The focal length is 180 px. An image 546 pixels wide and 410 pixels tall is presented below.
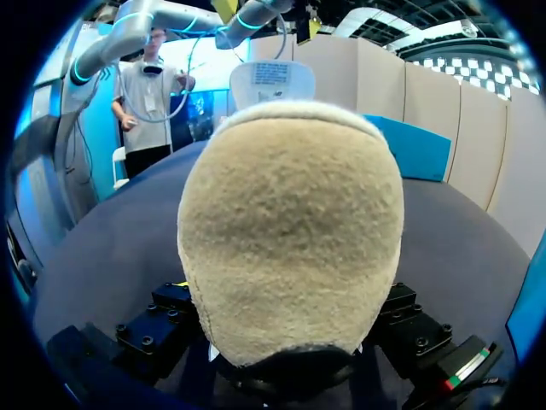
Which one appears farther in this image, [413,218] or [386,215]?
[413,218]

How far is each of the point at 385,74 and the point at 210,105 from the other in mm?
2079

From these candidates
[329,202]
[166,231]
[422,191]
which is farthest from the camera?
[422,191]

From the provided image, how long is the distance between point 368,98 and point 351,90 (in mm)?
197

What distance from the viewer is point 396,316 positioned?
0.056 metres

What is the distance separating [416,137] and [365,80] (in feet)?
5.240

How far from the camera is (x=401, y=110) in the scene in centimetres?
160.5

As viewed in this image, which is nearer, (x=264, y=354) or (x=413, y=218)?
(x=264, y=354)

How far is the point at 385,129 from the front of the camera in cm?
32.6

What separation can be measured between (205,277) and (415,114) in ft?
8.311

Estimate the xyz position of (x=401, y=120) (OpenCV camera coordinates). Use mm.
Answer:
(1442, -1114, 1672)

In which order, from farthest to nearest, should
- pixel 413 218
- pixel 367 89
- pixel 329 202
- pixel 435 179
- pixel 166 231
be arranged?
1. pixel 367 89
2. pixel 435 179
3. pixel 413 218
4. pixel 166 231
5. pixel 329 202

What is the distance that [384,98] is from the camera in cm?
148.3

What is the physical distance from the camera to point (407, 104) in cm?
155.4

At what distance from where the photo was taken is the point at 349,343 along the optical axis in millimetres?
51

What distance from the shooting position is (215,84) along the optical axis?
4.604 ft

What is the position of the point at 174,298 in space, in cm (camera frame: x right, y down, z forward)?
(-4.8, 3.8, 6.0)

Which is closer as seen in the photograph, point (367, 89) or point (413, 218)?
point (413, 218)

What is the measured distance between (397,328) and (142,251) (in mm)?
227

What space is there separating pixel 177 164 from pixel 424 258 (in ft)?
1.948

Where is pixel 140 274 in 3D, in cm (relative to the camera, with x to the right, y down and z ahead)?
(-14.0, 6.2, 12.4)

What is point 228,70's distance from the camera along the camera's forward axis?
4.484 ft

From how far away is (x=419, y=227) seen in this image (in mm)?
202
